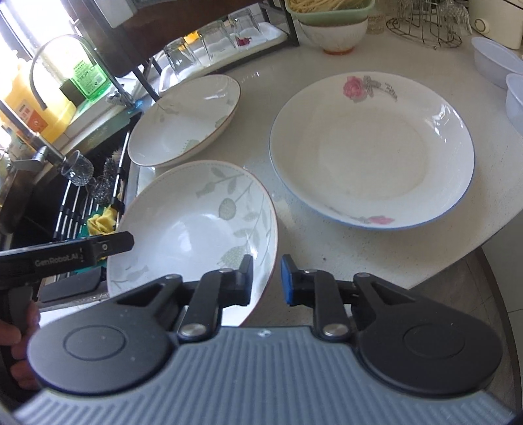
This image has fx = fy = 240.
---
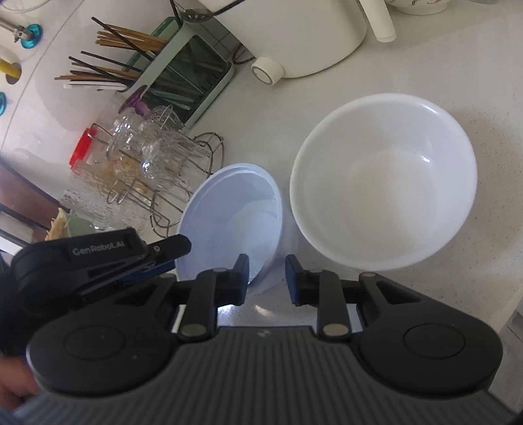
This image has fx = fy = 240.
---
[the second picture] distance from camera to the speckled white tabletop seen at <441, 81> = 16 centimetres.
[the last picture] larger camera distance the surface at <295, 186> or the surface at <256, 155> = The surface at <256, 155>.
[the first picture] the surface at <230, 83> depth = 31 centimetres.
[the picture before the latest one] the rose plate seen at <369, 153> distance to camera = 22 centimetres.
